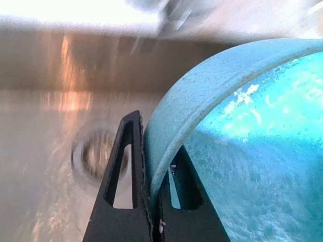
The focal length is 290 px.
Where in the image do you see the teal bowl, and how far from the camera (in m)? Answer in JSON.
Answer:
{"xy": [284, 148], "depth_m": 0.184}

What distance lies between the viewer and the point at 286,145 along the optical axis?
0.18 metres

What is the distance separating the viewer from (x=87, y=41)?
12.63 inches

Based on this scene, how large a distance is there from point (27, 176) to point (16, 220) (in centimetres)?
6.7

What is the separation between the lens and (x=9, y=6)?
26.3 centimetres

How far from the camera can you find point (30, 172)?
0.42 m

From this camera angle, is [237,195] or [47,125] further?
[47,125]

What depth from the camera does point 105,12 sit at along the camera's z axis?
0.31m

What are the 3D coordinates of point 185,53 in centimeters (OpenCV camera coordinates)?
(2.9, -8.9, 39.7)

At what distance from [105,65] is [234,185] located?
0.26m

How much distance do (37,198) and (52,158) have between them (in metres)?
0.07

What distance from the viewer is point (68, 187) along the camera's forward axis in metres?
0.44

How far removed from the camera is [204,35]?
0.37m

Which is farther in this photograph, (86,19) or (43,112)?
(43,112)

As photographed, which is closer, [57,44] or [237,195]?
[237,195]

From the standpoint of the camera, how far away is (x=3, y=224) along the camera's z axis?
1.267 feet

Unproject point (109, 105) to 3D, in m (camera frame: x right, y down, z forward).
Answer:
(-0.091, -0.027, 0.497)

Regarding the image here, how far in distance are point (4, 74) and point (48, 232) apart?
0.788ft
